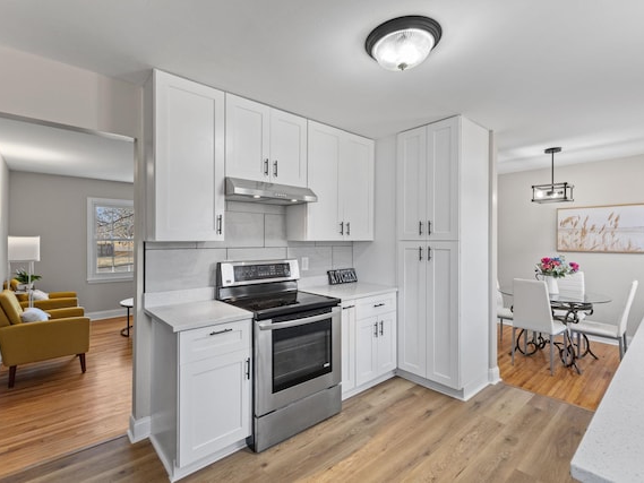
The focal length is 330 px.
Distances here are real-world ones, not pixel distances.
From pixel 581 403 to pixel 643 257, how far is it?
244cm

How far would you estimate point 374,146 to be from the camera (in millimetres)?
3501

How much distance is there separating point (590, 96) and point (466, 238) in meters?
1.31

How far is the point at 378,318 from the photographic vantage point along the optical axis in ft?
10.1

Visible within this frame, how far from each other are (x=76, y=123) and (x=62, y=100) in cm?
15

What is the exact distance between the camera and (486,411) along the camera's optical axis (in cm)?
272

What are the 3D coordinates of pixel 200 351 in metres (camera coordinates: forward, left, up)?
(1.94, 0.71, -0.64)

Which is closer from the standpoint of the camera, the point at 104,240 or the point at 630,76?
the point at 630,76

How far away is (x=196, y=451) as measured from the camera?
1927 millimetres

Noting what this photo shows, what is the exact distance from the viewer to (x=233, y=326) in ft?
6.81

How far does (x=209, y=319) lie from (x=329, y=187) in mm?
1636

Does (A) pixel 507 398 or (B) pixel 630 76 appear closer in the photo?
(B) pixel 630 76

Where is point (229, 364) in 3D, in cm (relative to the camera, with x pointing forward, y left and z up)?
(205, 58, -76)

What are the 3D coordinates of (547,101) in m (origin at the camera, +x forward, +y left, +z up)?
(2.53, -1.68, 1.05)

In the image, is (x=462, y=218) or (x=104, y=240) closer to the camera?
(x=462, y=218)

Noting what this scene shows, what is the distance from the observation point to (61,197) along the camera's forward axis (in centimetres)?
546

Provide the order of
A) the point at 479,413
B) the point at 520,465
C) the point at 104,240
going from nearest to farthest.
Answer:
the point at 520,465, the point at 479,413, the point at 104,240

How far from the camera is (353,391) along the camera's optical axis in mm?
2919

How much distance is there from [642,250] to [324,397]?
14.1 feet

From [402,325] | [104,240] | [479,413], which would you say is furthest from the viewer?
[104,240]

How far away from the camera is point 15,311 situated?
3.20m

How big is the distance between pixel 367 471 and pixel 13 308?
3544 millimetres

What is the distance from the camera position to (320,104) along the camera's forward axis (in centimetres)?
260
